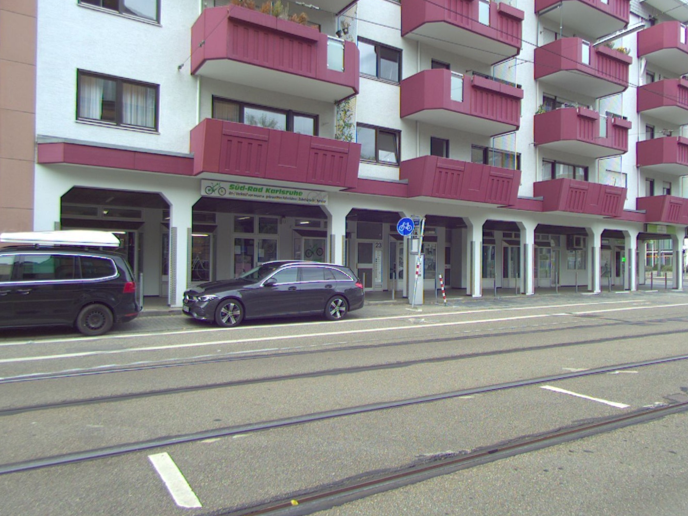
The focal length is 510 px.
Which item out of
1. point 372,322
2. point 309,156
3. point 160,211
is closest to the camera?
point 372,322

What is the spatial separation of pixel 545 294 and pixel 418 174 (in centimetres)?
793

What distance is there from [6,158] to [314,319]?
7.92 metres

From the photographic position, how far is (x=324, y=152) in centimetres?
1460

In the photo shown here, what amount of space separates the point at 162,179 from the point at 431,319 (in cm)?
782

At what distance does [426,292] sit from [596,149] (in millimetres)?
11183

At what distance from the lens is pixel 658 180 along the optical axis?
27.7m

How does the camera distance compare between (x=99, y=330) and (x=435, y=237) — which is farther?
(x=435, y=237)

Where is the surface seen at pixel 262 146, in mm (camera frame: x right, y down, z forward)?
(-2173, -2851, 13485)

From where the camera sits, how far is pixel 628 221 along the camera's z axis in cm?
2605

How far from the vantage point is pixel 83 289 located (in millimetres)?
10204

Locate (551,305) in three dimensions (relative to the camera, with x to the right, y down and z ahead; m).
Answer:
(6.64, 1.45, 16.20)

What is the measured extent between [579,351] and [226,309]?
7.41 meters

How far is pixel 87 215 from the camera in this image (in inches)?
634

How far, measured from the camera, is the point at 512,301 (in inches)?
694

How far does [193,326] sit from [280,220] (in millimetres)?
9155

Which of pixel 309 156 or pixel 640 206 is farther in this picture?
pixel 640 206

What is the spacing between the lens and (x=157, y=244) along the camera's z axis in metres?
17.3

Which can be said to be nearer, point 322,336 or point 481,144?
point 322,336

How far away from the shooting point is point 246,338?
30.4 feet

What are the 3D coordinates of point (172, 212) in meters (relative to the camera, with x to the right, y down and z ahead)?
(-4.61, -1.17, 13.64)

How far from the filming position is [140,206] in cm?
1695

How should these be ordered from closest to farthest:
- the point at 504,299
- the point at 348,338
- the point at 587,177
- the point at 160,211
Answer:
the point at 348,338
the point at 504,299
the point at 160,211
the point at 587,177
